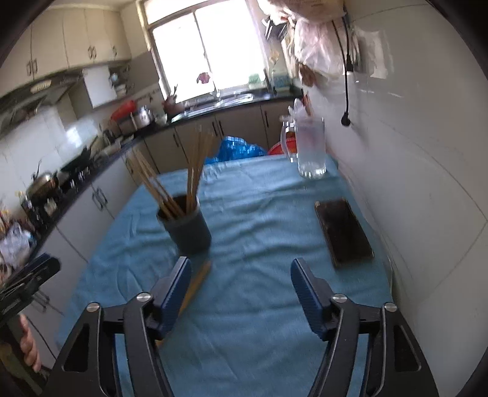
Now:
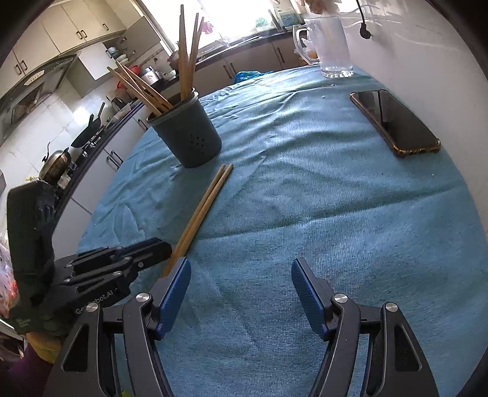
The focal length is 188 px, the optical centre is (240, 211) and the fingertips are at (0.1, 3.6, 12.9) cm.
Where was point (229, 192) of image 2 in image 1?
[218, 285]
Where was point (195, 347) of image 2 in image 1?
[197, 377]
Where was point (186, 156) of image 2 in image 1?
[183, 246]
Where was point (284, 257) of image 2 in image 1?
[252, 331]
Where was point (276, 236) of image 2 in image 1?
[247, 319]
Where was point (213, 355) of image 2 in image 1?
[210, 381]
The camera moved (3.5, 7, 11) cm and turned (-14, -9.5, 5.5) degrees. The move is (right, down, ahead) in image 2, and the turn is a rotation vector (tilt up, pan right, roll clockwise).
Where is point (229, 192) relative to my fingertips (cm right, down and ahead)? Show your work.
In image 1: (218, 285)
Lens distortion: too large to triangulate
Depth by eye: about 21.0 cm
Right of the camera = (x - centre x) * depth / focal length = (229 - 240) * 21.0 / 188 = -1.2 cm
Down from the camera = (y - centre y) * depth / focal length = (192 - 211) * 21.0 / 188 = -2.1 cm
Offset = (right, down, depth) - fingertips = (-1.2, -2.1, 21.0) - (0.1, 3.6, 12.9) = (-1.3, -5.7, 8.1) cm
Between the fingers? no
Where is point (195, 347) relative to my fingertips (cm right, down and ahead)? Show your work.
In image 1: (197, 377)
Lens distortion: large, but it has little effect on this depth
With the camera's turn undone = (197, 377) rotated by (14, 9.5, -5.5) degrees = (244, 308)
Disparity in x = 244 - 195 = 49 px
Pixels from centre = 244 - 240 = 4 px
Depth = (focal length * move right - pixels from centre * move ahead) / disparity = (188 * 3.5 - 4 * 11) / 49 = (658 - 44) / 49 = 614 / 49 = 12.5 cm
Right of the camera: about -3.8 cm
Down from the camera: about 11.6 cm
Offset = (right, down, depth) - fingertips = (-3.8, 11.6, 12.5) - (0.1, 3.6, 12.9) = (-3.9, 8.0, -0.4) cm
Between the fingers? no
